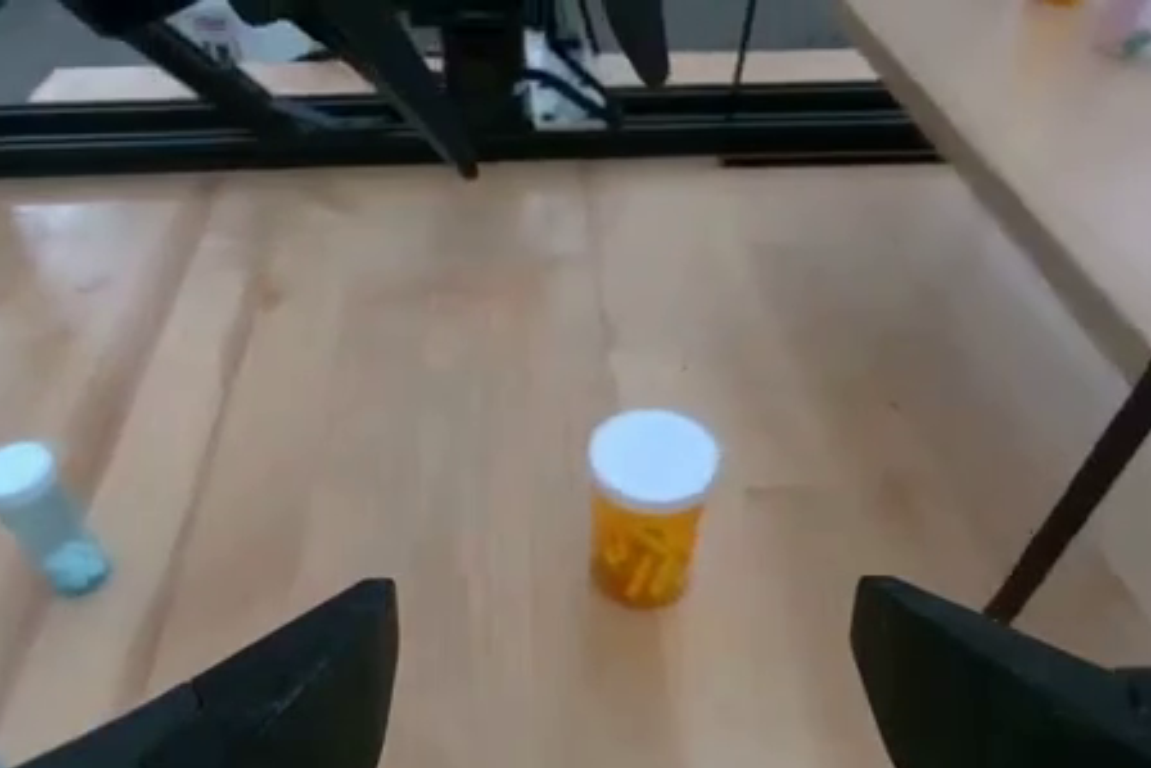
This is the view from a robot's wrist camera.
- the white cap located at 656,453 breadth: 4.3 cm
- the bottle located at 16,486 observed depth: 28.1 cm
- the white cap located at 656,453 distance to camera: 28.5 cm
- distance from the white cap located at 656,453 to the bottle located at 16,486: 21.9 cm
